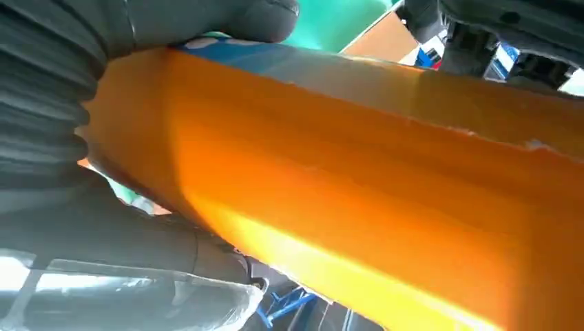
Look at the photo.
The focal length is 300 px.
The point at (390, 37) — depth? 79 cm, roughly.
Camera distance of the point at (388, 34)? Estimated at 79 cm.
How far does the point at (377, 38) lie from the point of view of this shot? It's 80 cm away.
